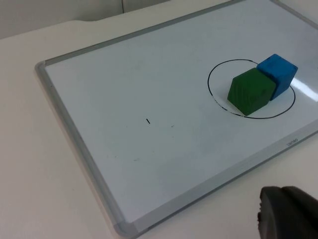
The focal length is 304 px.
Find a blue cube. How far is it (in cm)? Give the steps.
Position in the image: (279, 73)
Endpoints: (267, 58), (287, 89)
Size in pixels = √((287 − 267)² + (89 − 58)²) = 37 px
True size ≈ 6.6 cm
Depth = focal length × true size ÷ size in pixels = 304 × 6.6 ÷ 37 = 54.2 cm
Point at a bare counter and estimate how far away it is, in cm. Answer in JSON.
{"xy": [29, 150], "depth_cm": 46.8}
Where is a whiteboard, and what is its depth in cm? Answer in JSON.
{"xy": [149, 79], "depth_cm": 57.0}
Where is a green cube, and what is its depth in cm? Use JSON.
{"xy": [252, 91], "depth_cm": 47.8}
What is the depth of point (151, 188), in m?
0.424
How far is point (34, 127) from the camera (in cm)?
49.8
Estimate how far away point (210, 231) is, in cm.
38.8
